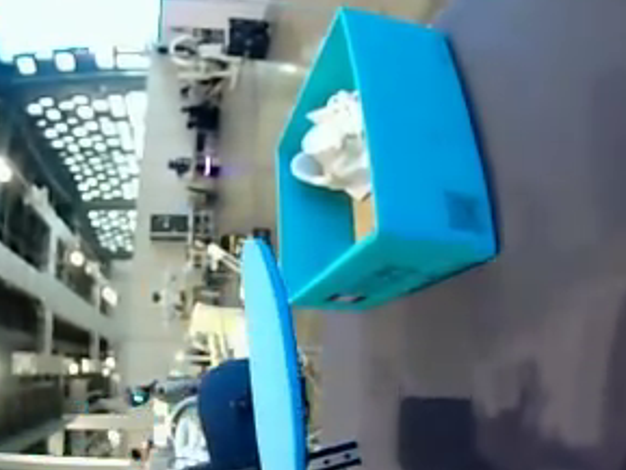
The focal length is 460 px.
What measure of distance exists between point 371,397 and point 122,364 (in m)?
6.564

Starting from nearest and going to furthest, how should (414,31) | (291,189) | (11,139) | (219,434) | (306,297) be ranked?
(219,434) → (414,31) → (306,297) → (291,189) → (11,139)

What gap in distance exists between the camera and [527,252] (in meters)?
0.408

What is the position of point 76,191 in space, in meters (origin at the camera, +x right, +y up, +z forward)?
(-3.955, 0.929, 7.137)

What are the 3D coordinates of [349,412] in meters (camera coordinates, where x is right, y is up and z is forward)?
(0.072, -0.312, 0.773)

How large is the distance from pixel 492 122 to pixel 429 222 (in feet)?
0.487

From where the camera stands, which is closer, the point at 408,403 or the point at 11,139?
the point at 408,403

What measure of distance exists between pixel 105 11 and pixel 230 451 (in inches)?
67.17

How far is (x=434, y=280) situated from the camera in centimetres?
55.2

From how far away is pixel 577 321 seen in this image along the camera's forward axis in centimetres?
33.5

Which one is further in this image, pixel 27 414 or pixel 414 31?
pixel 27 414

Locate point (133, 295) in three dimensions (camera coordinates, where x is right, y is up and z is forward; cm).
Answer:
(-277.2, -87.8, 665.2)

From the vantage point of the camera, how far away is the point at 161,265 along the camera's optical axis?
687.3 centimetres

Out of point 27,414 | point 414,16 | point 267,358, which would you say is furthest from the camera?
point 27,414

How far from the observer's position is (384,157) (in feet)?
1.429

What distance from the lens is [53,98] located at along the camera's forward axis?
655.7cm

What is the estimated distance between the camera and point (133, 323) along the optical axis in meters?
6.535

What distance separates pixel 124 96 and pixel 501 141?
759.6 cm

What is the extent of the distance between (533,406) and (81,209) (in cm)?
796.8

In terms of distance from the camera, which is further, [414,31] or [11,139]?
[11,139]

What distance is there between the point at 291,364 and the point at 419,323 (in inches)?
18.05

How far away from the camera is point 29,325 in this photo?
641.4 centimetres

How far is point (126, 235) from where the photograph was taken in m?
7.214
